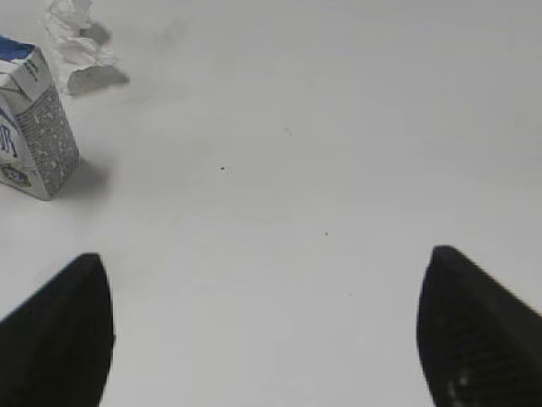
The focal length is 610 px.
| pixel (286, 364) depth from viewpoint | 14 inches |
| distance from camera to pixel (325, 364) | 14 inches |
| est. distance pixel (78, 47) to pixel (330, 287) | 11 inches |
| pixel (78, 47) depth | 20 inches |
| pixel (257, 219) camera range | 17 inches |
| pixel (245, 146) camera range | 18 inches |
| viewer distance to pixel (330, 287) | 15 inches |
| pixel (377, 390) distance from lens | 14 inches |
